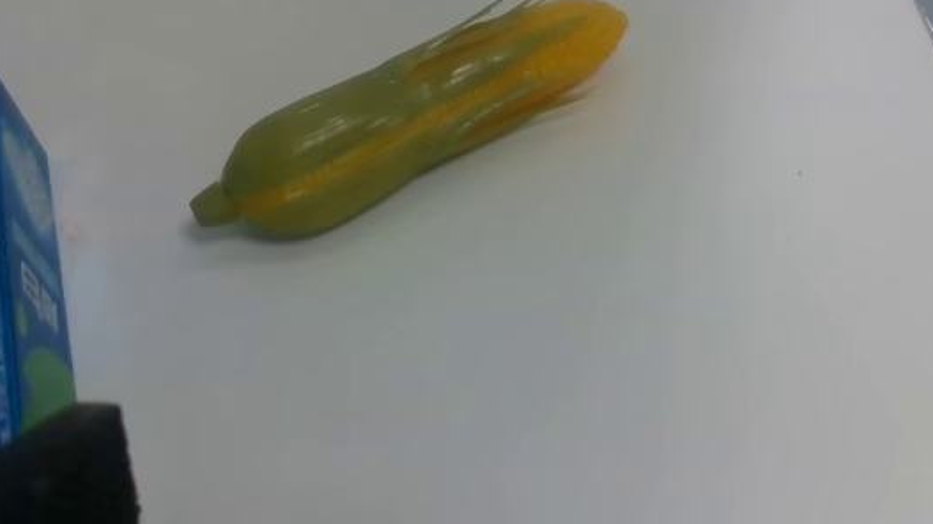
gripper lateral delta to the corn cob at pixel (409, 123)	left by 62 millimeters
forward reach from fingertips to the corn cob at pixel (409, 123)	314 millimeters
